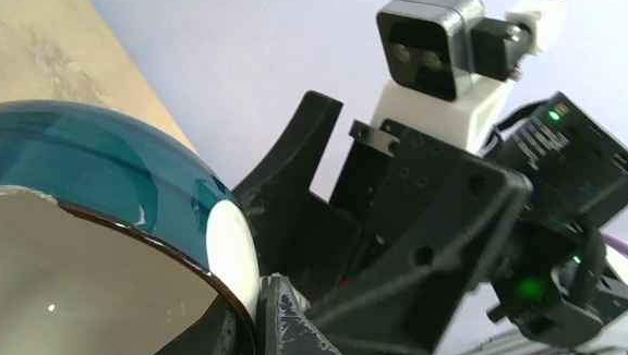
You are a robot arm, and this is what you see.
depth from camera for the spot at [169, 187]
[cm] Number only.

10.7

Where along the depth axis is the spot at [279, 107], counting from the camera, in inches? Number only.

23.5

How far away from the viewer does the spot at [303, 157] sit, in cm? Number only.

23.0

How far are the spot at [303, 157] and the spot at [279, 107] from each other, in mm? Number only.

378

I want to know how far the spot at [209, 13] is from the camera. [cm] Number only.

54.2

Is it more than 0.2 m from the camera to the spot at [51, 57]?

Yep

